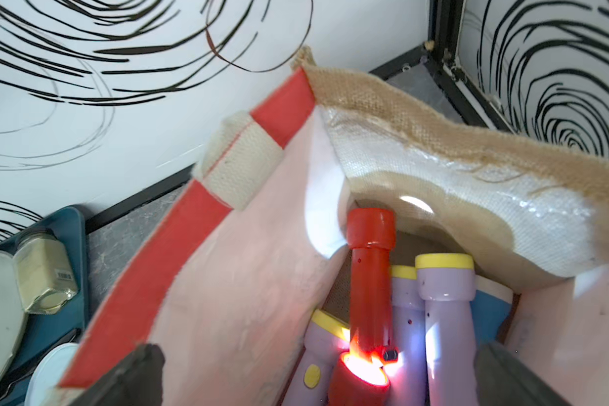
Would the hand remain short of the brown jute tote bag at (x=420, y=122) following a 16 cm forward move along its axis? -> no
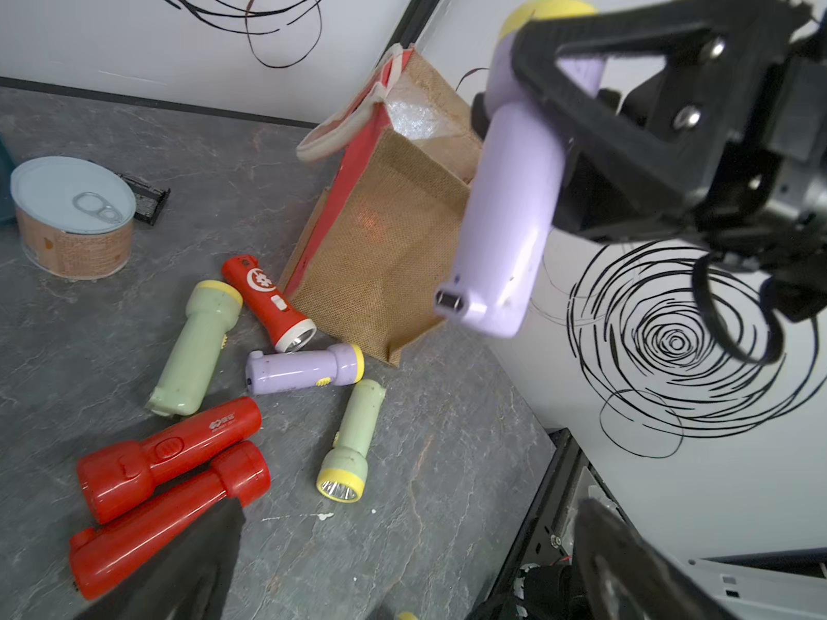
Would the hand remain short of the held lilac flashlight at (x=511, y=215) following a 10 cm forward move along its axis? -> no
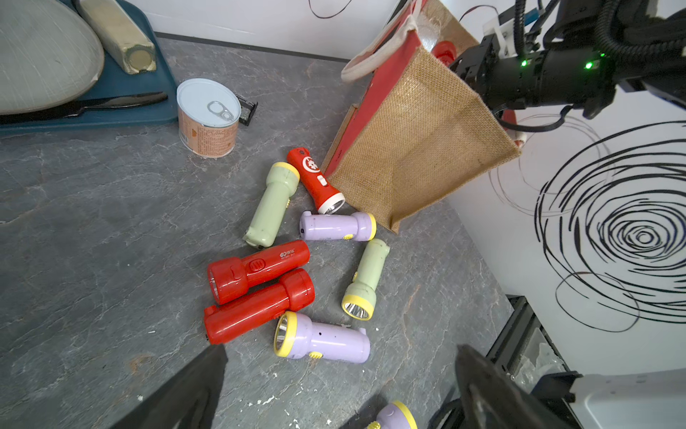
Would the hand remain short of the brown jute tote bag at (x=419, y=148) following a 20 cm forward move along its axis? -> yes
